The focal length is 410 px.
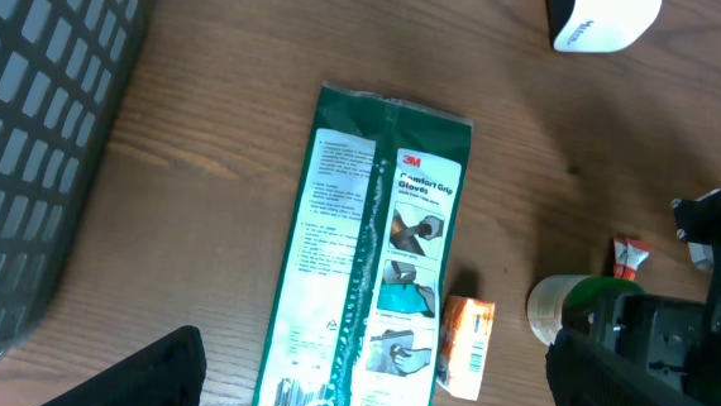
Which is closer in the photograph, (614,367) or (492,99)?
(614,367)

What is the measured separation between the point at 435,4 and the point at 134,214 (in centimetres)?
35.1

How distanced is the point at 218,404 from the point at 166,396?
0.965 ft

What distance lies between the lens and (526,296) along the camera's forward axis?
378 mm

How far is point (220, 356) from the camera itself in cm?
34.5

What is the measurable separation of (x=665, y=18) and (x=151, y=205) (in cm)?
57.1

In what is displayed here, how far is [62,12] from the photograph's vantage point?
0.816ft

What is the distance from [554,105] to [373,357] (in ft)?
1.003

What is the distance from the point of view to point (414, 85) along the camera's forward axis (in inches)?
15.82

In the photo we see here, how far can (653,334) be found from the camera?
20.1cm

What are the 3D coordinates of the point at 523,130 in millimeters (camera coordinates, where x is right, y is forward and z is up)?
(163, 405, 72)

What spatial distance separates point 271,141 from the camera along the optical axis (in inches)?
14.91

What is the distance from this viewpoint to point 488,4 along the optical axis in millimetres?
426

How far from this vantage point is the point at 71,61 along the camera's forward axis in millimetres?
269

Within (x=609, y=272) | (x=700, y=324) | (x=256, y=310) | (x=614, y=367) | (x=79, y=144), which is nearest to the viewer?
(x=614, y=367)

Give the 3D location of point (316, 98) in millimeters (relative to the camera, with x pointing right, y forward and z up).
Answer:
(-41, 390, 99)

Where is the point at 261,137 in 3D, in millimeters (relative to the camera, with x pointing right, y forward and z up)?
(-90, 379, 60)

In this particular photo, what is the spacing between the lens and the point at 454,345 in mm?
316

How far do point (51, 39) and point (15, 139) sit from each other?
0.062 metres

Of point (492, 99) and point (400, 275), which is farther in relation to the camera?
point (492, 99)

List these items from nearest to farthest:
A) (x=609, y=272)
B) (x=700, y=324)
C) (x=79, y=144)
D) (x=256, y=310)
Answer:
(x=700, y=324), (x=79, y=144), (x=256, y=310), (x=609, y=272)

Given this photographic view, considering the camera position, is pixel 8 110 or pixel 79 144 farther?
pixel 79 144

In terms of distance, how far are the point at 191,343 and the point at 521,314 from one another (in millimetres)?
343
